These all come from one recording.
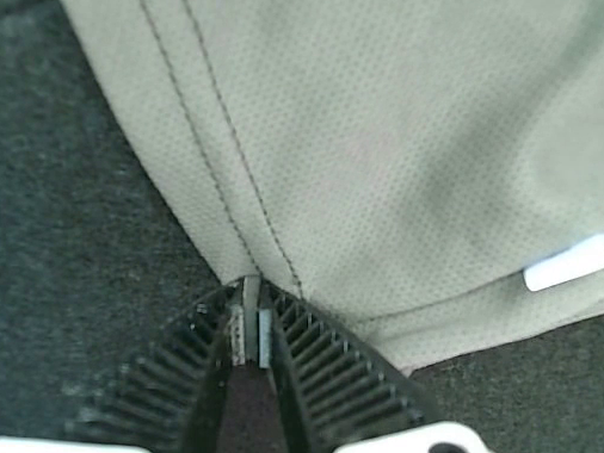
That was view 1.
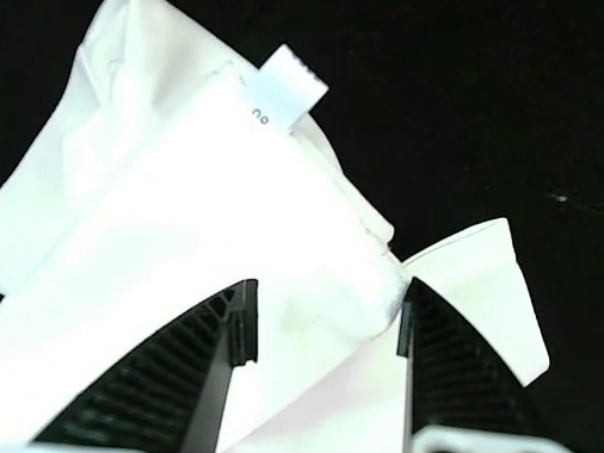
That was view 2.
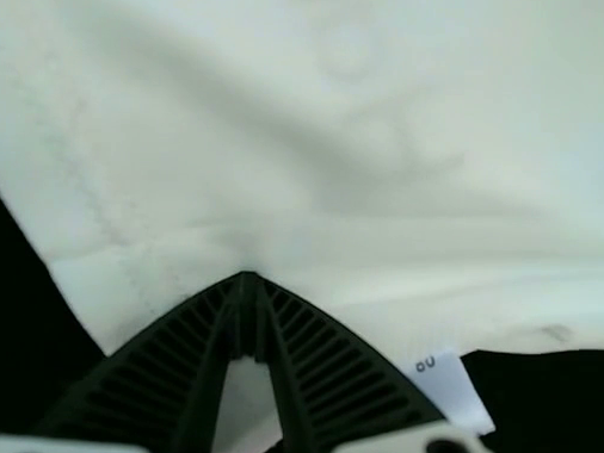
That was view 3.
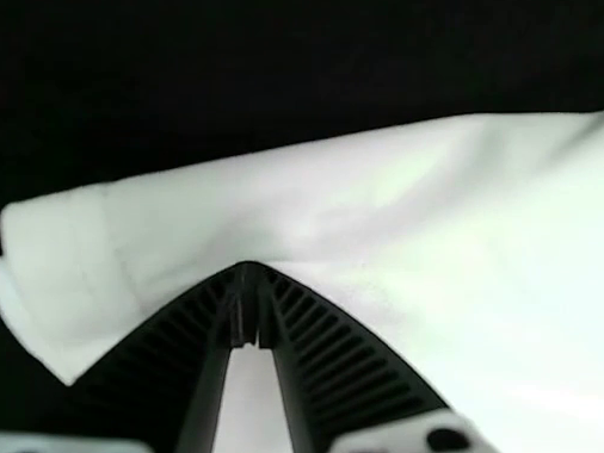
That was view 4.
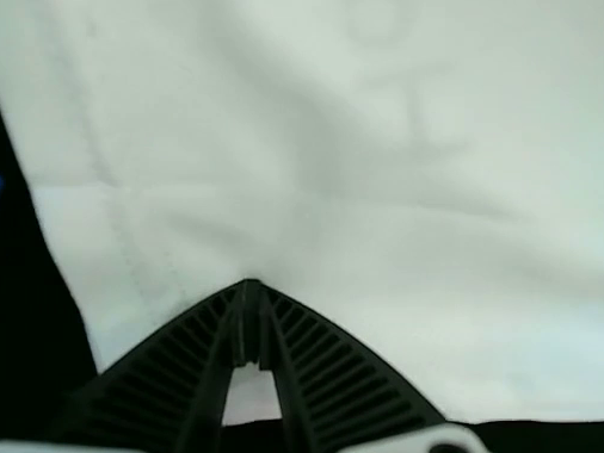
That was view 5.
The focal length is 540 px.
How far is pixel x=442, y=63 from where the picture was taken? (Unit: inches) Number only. 5.8
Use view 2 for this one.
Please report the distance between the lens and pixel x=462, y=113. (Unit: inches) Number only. 7.6
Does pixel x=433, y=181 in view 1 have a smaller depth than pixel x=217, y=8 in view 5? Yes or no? no
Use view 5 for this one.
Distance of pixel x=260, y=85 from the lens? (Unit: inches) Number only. 5.5
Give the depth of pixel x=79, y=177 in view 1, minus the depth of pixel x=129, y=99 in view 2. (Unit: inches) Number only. -0.9
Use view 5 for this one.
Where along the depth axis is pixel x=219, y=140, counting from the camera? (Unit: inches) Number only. 5.7
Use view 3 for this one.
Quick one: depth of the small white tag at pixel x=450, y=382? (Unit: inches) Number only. 6.5
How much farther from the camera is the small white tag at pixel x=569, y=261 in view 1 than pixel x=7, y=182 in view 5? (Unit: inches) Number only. 1.3
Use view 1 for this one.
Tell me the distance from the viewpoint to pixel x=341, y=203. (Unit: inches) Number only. 6.3
